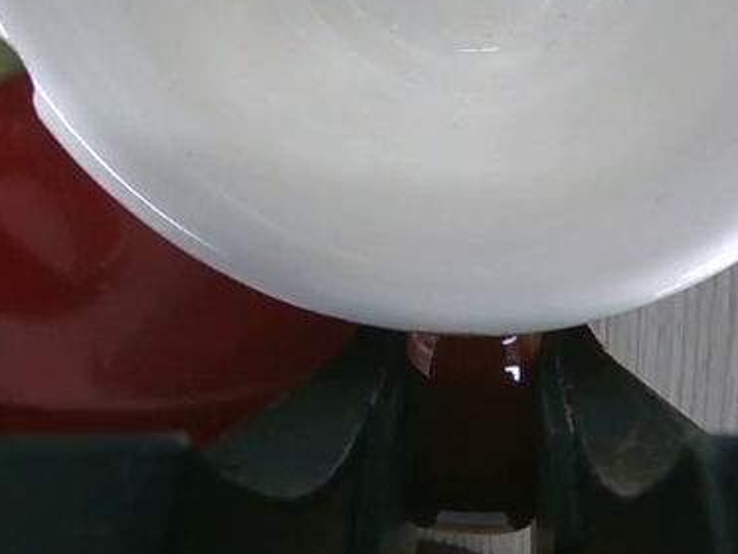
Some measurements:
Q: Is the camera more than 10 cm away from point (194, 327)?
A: Yes.
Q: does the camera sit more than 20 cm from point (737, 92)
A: No.
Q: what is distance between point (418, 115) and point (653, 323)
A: 9.3 cm.
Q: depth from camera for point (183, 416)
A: 19.6 cm.
